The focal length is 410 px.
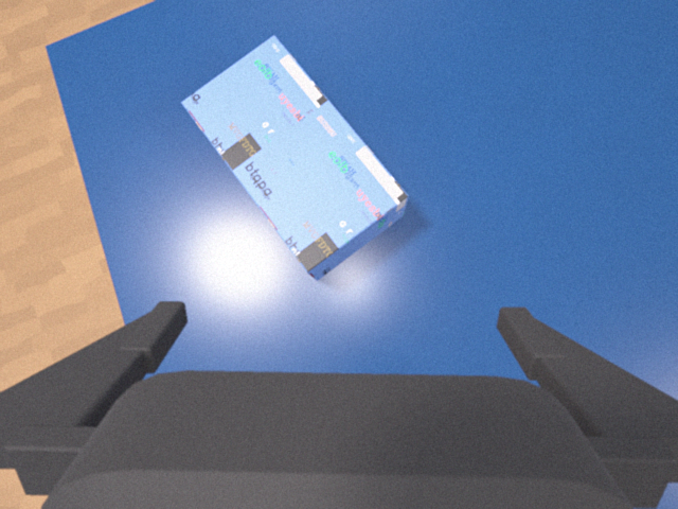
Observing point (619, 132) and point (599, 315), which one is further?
point (619, 132)

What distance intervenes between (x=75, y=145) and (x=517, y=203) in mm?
435

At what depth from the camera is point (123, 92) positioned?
0.42 m

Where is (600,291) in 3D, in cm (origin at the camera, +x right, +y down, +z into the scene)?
(22.4, 3.1, 35.0)

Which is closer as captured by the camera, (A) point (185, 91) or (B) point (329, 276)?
(B) point (329, 276)

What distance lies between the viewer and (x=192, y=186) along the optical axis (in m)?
0.40

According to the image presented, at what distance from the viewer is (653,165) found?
1.195ft

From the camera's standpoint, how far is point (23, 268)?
1283mm

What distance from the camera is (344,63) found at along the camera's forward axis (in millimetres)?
406

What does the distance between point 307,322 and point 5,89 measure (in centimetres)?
164.8

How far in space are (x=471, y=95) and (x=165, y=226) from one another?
1.044 feet

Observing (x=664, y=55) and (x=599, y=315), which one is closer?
(x=599, y=315)

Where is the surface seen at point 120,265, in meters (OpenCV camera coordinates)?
(-0.208, 0.011, 0.388)

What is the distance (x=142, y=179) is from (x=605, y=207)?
1.419 feet

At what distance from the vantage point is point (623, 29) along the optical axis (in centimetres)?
38.9

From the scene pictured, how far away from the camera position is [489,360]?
347 mm

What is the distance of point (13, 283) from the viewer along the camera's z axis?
4.191ft

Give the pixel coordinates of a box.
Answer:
[297, 157]
